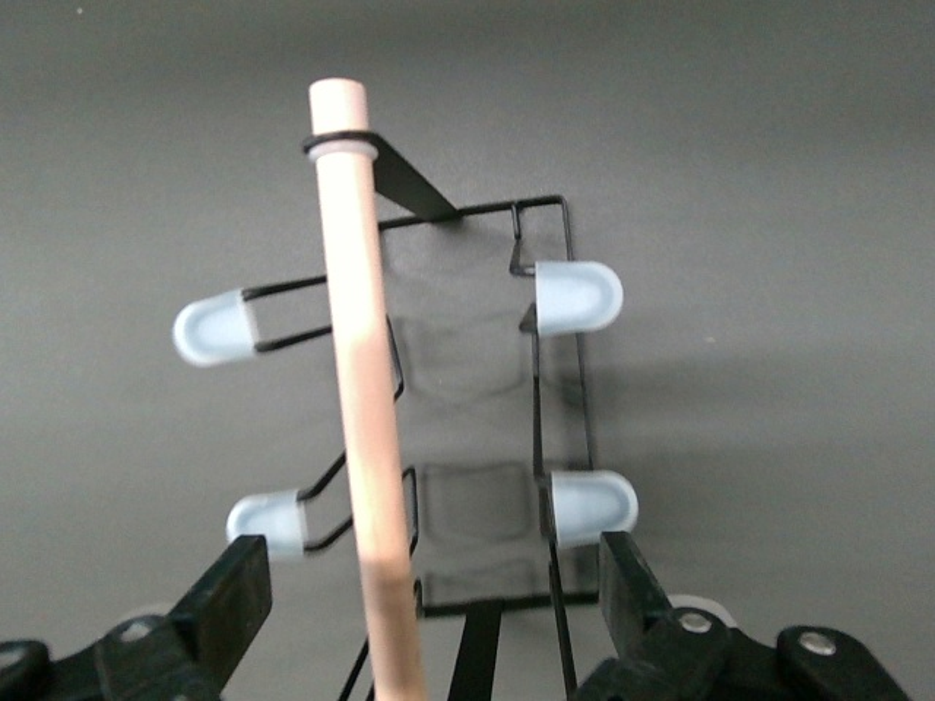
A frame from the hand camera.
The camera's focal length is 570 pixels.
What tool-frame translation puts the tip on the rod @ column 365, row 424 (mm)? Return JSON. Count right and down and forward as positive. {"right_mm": -17, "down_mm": -47, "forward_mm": -15}
